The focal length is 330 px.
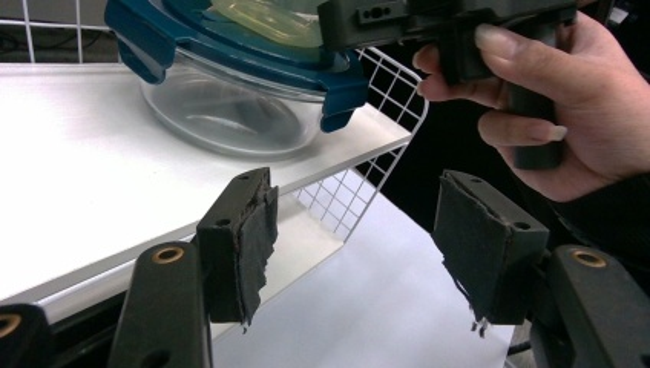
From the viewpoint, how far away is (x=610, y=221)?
0.667 ft

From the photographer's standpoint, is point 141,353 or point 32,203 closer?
point 141,353

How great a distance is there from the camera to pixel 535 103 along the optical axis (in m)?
0.198

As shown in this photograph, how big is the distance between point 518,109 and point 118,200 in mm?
227

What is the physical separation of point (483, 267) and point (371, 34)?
0.435 ft

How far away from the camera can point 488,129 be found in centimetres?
21.7

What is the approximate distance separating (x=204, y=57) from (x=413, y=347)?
0.388 meters

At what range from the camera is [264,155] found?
0.216 metres

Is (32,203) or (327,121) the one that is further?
(327,121)

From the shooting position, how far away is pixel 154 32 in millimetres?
148

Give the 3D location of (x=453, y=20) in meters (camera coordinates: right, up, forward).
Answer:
(0.063, 0.081, 0.164)

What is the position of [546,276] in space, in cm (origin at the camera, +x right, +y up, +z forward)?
(4.6, -1.9, 6.9)

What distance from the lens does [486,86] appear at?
8.66 inches

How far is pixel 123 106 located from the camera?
204 millimetres

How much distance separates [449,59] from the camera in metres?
0.207

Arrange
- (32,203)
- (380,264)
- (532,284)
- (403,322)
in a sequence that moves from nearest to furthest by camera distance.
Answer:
(532,284) < (32,203) < (403,322) < (380,264)

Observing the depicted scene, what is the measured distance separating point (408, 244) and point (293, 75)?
0.435 m
